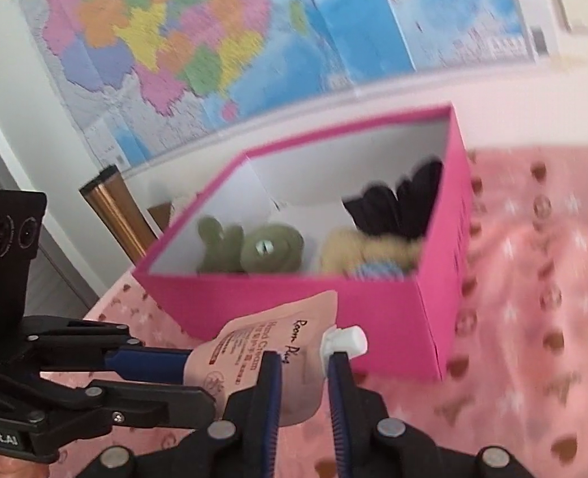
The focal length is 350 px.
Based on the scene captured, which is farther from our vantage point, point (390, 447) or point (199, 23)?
point (199, 23)

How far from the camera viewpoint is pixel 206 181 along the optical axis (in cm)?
62.7

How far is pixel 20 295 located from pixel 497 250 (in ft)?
1.215

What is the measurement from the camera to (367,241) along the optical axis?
0.305 m

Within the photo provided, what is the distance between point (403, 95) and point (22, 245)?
15.00 inches

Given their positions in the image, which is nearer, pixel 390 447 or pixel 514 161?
pixel 390 447

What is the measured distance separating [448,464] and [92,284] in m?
1.709

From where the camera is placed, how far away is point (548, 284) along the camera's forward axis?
0.722 ft

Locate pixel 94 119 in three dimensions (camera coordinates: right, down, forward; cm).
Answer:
(-46.1, -28.9, 67.8)

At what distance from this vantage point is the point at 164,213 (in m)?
0.737

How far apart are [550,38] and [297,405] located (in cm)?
37.9

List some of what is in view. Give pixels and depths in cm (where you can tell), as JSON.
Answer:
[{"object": "map", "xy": [259, 22], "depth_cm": 37.6}, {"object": "white cap", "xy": [344, 342], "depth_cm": 12.4}, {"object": "pink storage box", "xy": [372, 328]}]

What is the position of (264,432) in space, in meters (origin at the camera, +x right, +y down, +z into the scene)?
(-0.007, 0.044, 0.071)

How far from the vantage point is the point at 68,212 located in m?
1.175

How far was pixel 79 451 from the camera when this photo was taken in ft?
0.936

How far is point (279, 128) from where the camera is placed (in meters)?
0.476

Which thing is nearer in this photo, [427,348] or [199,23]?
[427,348]

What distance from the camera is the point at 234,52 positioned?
1.381 ft
